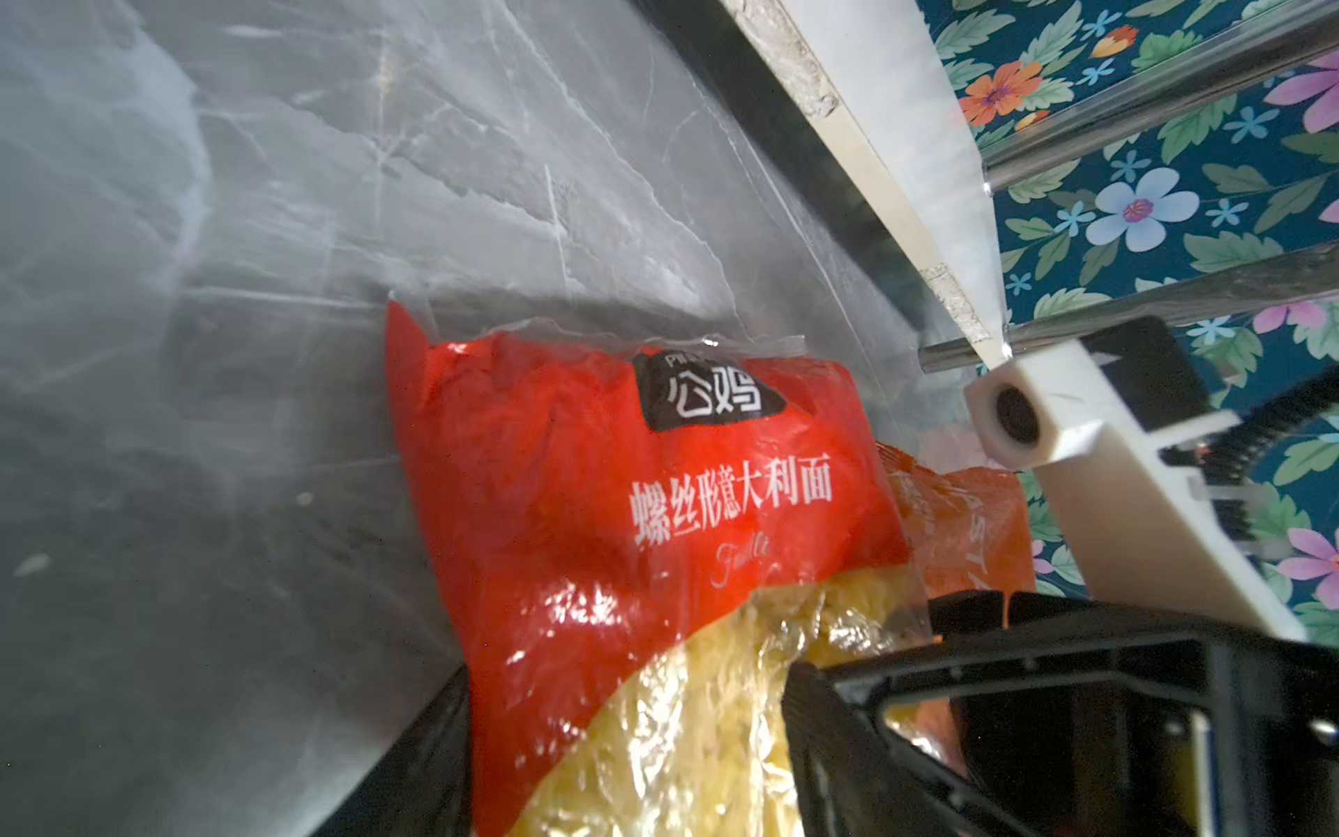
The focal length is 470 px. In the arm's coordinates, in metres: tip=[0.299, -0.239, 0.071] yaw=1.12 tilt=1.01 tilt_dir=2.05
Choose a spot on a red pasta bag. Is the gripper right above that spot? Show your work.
Red pasta bag: pixel (625, 489)
Where the gripper would land: (626, 680)
Offset right in the image ≈ -0.002 m
Offset up in the image ≈ 0.038 m
Image right, in the arm's axes = (cos(yaw), sin(yaw)) = (cos(1.12), sin(1.12)) = (0.436, 0.900)
Image up, in the arm's axes = (-sin(yaw), cos(yaw)) = (-0.900, 0.436)
Move = offset right × image right + offset up × image up = -0.002 × (0.436, 0.900) + 0.038 × (-0.900, 0.436) = (-0.035, 0.015) m
Target = tip + move = (0.299, -0.239) + (-0.035, 0.015) = (0.264, -0.224) m
Length of the move = √((-0.035)² + 0.015²) = 0.038 m
Lined up (within 0.02 m)? 0.038 ≥ 0.02, so no
